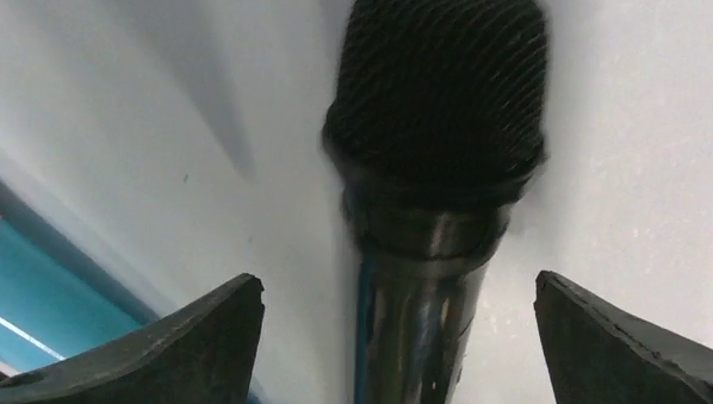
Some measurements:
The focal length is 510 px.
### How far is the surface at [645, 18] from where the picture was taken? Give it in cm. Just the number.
11.9

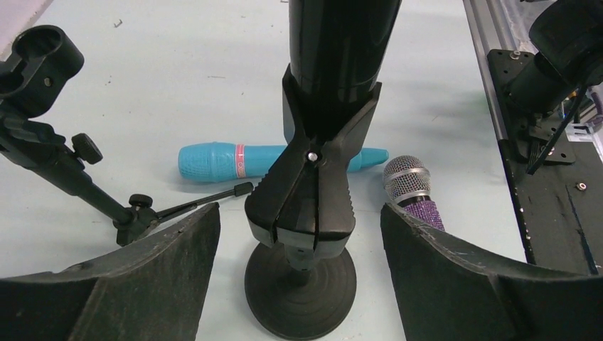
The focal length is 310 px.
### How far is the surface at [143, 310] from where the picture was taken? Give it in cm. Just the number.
7.7

